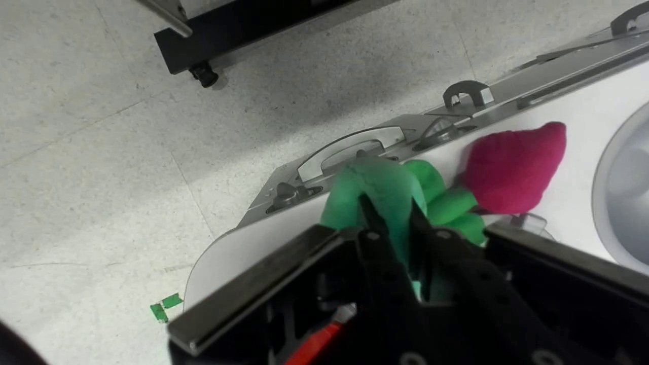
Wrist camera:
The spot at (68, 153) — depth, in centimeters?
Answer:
74.0 centimeters.
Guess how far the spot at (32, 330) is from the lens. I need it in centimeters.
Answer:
81.2 centimeters.
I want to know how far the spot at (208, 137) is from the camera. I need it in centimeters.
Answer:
73.8 centimeters.
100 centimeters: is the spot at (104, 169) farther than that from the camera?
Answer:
No.
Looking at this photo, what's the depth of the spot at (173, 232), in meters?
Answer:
0.775 meters.
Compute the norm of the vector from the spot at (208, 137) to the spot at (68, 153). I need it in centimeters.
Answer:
28.0 centimeters.
